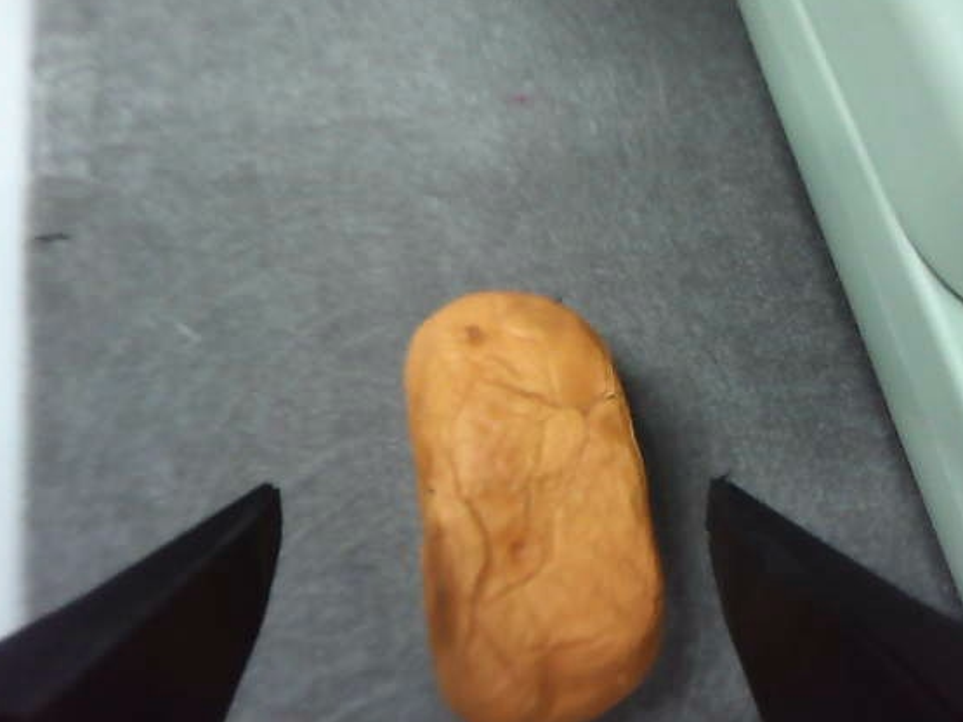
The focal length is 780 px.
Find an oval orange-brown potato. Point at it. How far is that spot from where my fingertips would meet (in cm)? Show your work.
Where the fingertips would meet: at (499, 508), depth ≈ 12.3 cm
Oval orange-brown potato: at (538, 556), depth ≈ 14.7 cm
Ahead = object depth − fingertip depth = 14.7 − 12.3 = 2.4 cm
Right of the fingertips ≈ 0.8 cm
Down from the fingertips ≈ 1.5 cm
Straight-line distance = √(ahead² + right² + down²) = √(2.4² + 0.8² + 1.5²) = 2.9 cm
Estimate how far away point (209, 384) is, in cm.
20.7
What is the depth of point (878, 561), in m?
0.190
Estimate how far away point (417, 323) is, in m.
0.213
